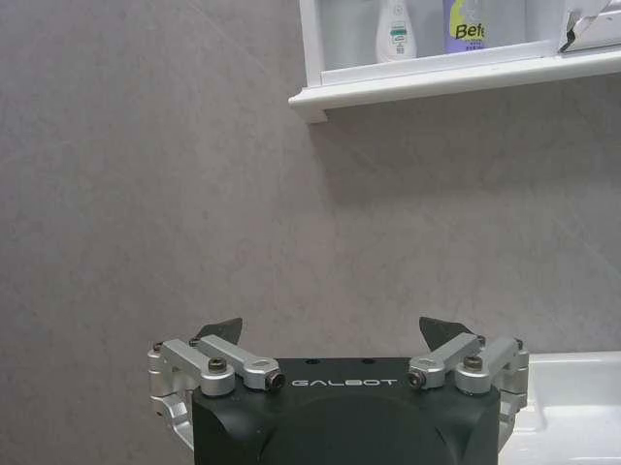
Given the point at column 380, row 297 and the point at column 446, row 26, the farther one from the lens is the point at column 380, row 297.
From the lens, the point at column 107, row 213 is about 612 millimeters away.
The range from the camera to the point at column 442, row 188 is 532 millimeters.
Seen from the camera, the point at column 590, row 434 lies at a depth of 472 millimeters.
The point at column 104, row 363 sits 655 millimeters from the camera.
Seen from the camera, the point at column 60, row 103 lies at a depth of 596 millimeters.
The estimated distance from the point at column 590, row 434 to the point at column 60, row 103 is 887 millimeters.
